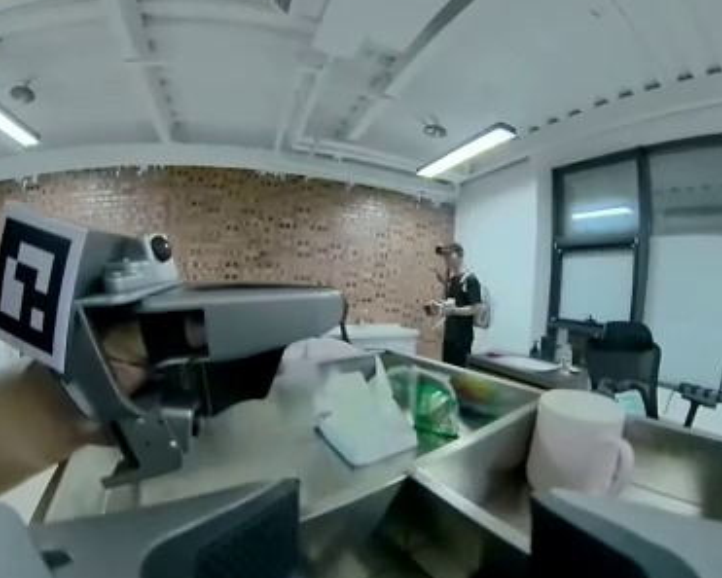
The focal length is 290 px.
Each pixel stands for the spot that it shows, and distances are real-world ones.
Euclidean distance point (392, 144) to point (594, 337)	2.88 m
closer: point (678, 289) or point (503, 98)	point (678, 289)
distance from camera to point (388, 162)	3.35 m
point (388, 162) to point (541, 98) straight line	1.74 m
